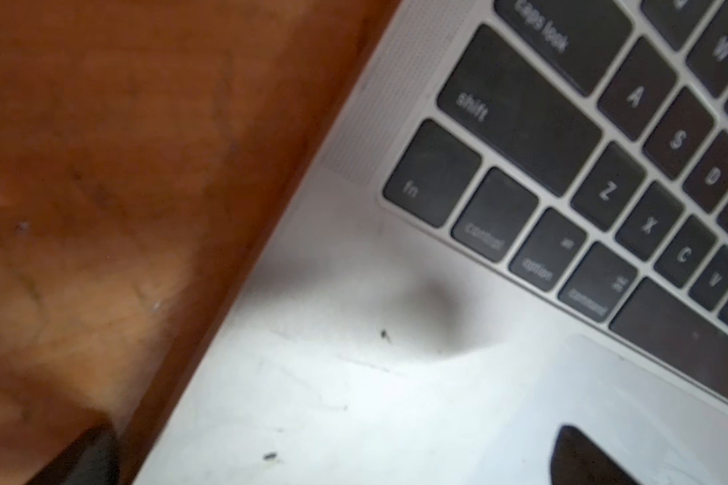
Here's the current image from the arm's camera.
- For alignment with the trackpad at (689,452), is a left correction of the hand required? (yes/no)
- no
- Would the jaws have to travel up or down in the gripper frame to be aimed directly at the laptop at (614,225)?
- The gripper should go up.
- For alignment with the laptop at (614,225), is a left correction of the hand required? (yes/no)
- no
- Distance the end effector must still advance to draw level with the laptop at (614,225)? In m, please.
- About 0.034 metres along the axis.
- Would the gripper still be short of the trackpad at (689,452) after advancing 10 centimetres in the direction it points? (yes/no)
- no
